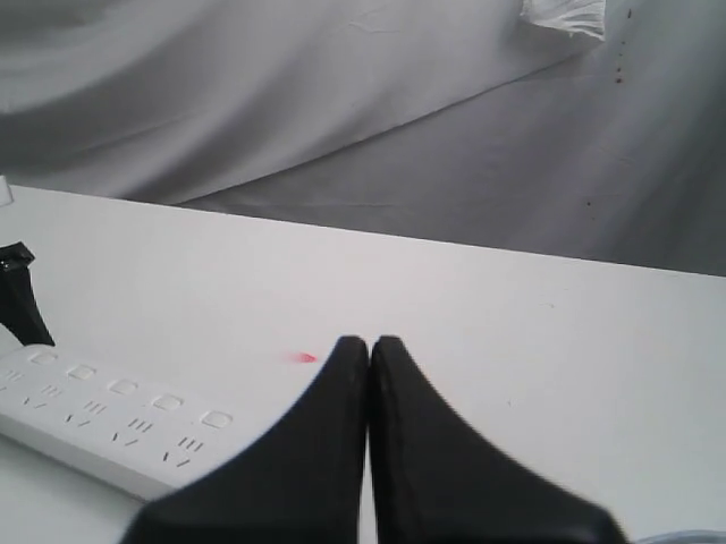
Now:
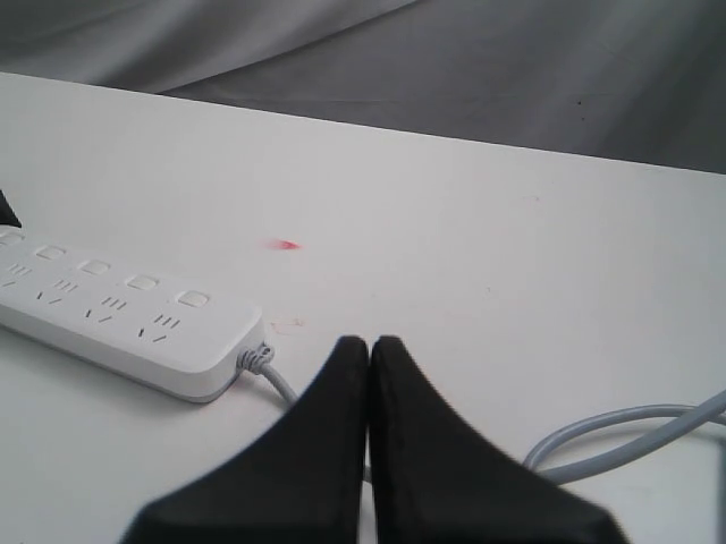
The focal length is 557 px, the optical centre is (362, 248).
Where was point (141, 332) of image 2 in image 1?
[165, 456]
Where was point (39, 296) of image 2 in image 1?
[68, 418]
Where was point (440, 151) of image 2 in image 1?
[454, 258]
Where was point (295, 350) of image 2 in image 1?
hidden
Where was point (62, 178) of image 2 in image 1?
[94, 293]
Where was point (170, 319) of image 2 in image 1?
[194, 441]
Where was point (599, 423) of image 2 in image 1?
out of view
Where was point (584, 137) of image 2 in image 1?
[596, 236]
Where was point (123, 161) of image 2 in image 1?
[151, 275]
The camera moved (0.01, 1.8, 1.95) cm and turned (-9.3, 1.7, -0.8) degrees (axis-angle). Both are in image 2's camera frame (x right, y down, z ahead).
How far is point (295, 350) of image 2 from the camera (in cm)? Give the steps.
Same point in image 1: hidden, so can't triangulate
Depth by eye ≈ 37.3 cm
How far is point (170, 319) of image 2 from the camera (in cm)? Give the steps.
Same point in image 1: (194, 441)
Lens distortion: small
Corrected for the turn = (194, 441) rotated by (9.3, -1.7, 0.8) degrees = (181, 343)
Shift in y = 343 - 319 = 24 px
Pixels from centre = 343 - 248 = 95 px
Depth = (focal length * move down - pixels from centre * move ahead) / shift = (557 * 1.8 - 95 * 1.95) / 24 = (1002.6 - 185.25) / 24 = 817.35 / 24 = 34.1 cm
